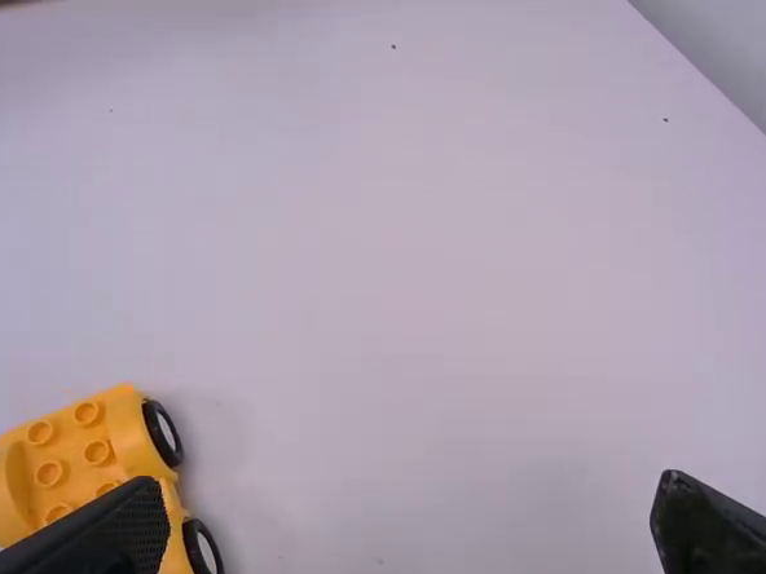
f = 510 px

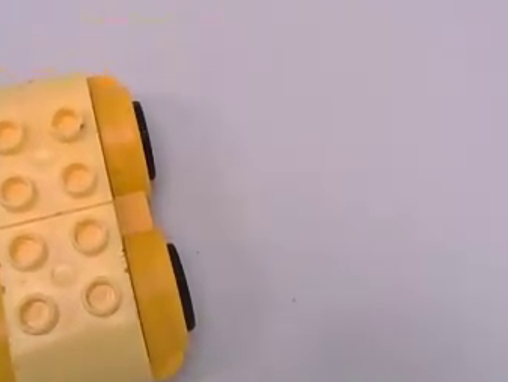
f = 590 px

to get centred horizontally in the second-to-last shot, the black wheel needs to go right.
